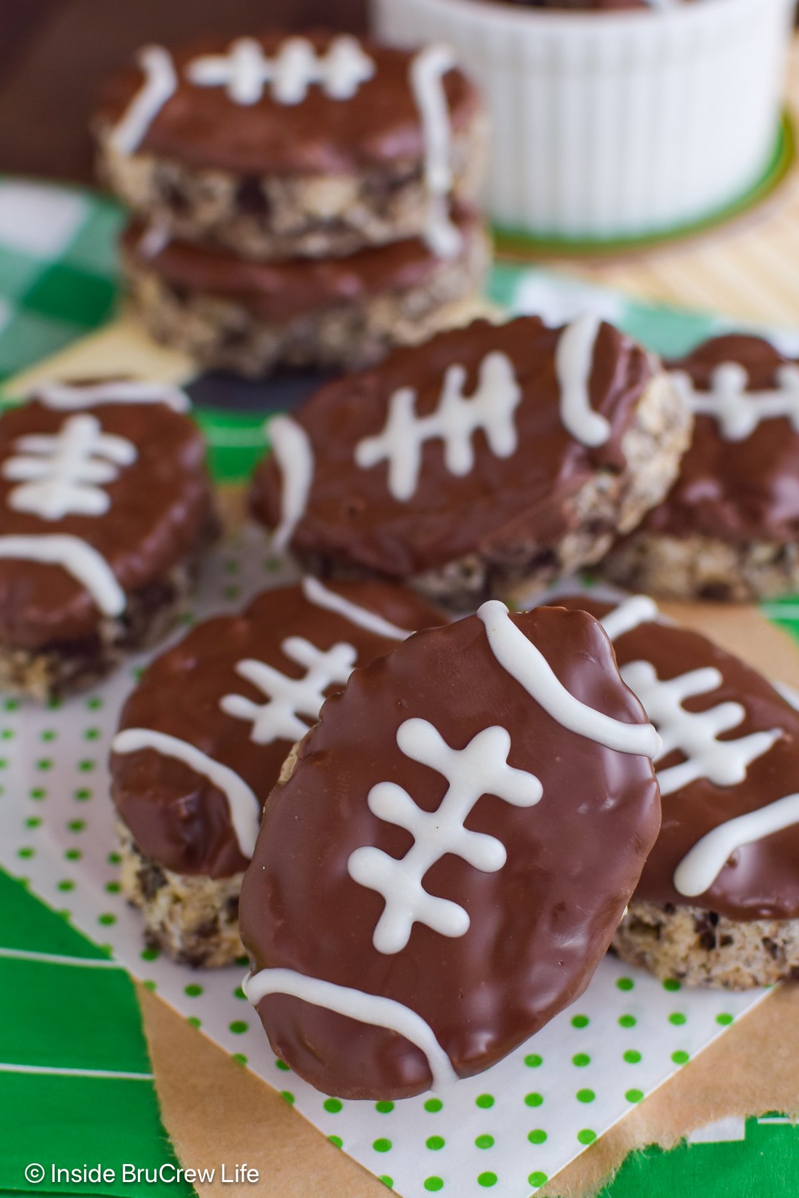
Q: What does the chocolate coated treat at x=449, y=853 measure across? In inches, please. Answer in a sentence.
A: The real width of the chocolate coated treat at x=449, y=853 is roughly 2.0 in.
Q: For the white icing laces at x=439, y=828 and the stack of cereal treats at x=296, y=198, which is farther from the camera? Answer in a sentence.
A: Of the white icing laces at x=439, y=828 and the stack of cereal treats at x=296, y=198, the more distant from the viewpoint is the stack of cereal treats.
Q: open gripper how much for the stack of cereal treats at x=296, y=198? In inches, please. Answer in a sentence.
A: The real-world width of the stack of cereal treats at x=296, y=198 is close to 3.5 in.
